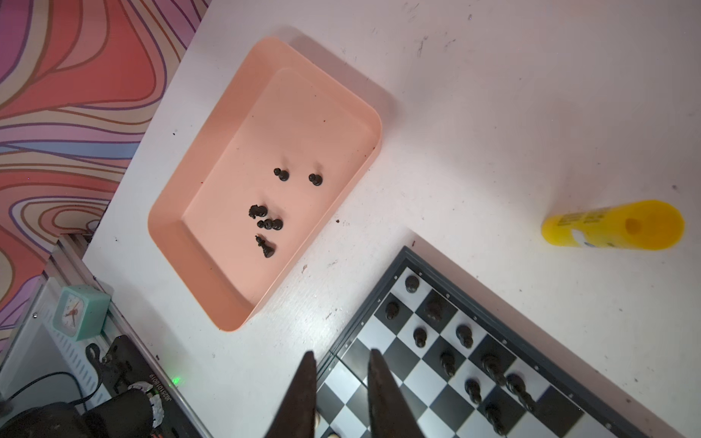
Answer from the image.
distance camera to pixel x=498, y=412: 8.5 inches
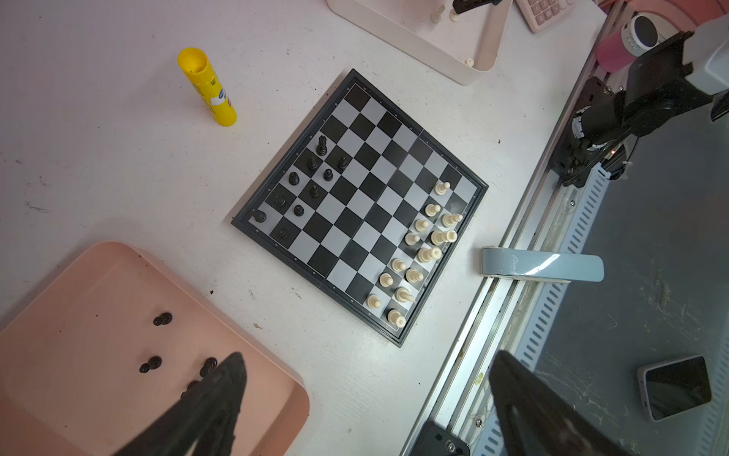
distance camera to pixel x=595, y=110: 15.3 inches
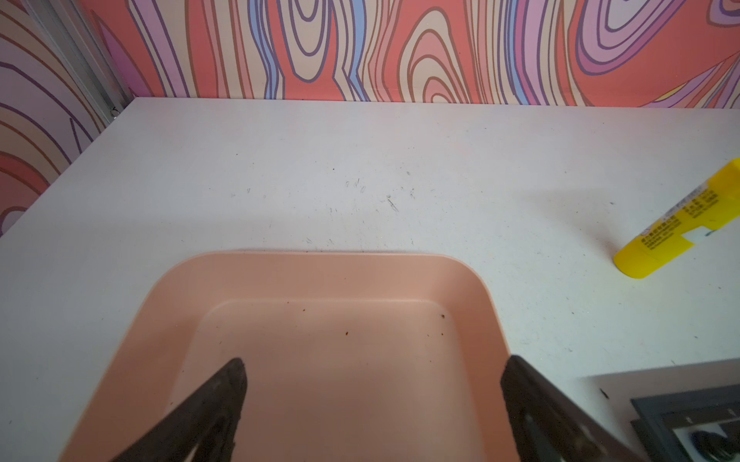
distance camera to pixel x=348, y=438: 5.3 inches
